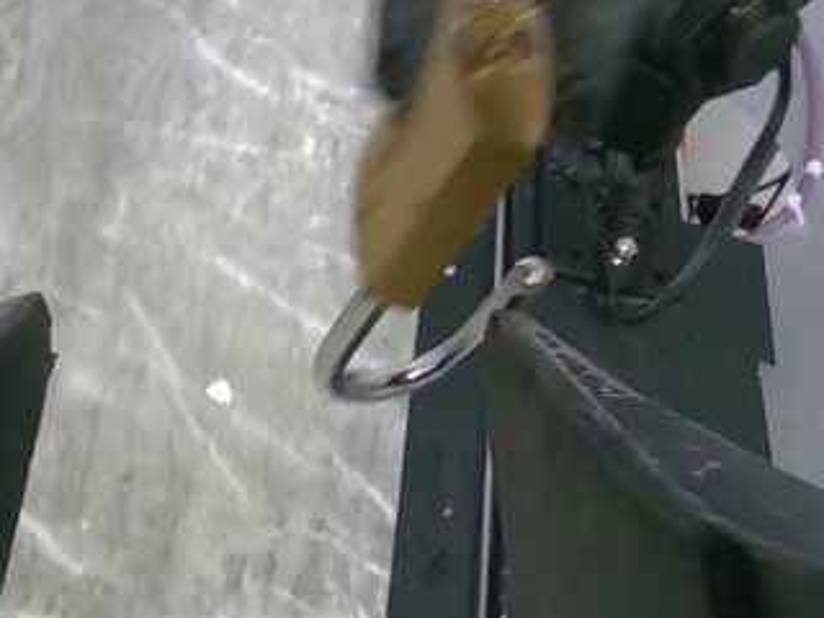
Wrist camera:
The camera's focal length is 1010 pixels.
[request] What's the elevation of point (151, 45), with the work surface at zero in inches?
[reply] 0.0 in
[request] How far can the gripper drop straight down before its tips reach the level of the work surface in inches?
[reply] 8.5 in
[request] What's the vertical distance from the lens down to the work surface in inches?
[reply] 13.6 in
